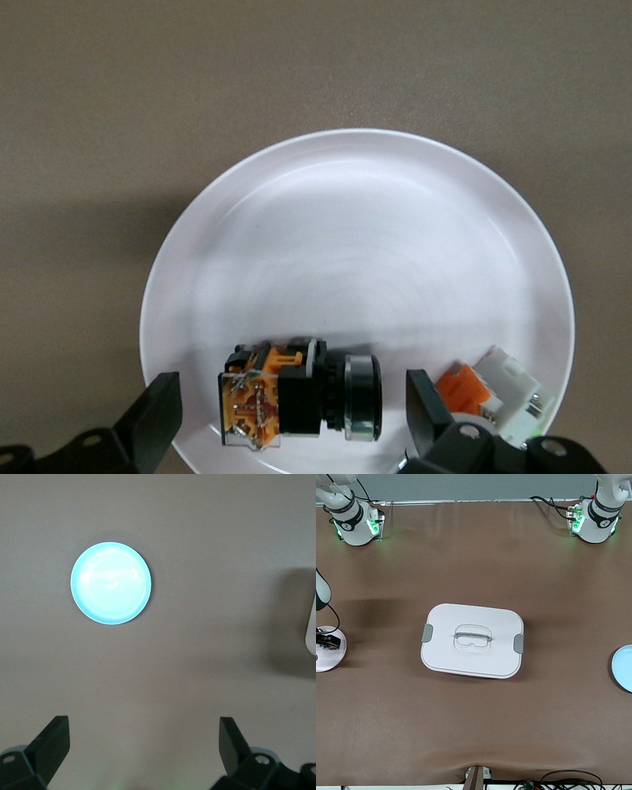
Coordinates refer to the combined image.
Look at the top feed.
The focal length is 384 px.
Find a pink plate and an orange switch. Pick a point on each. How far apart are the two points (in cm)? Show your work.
Pink plate: at (356, 247), depth ≈ 17.2 cm
Orange switch: at (301, 395), depth ≈ 15.3 cm
Gap in the image plane ≈ 6.4 cm
Depth gap = 17.2 − 15.3 = 1.9 cm
Total distance = √(gap in the image plane² + depth gap²) = √(6.4² + 1.9²) = 6.7 cm
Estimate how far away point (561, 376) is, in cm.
16.3
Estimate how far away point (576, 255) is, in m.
0.175
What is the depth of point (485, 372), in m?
0.171
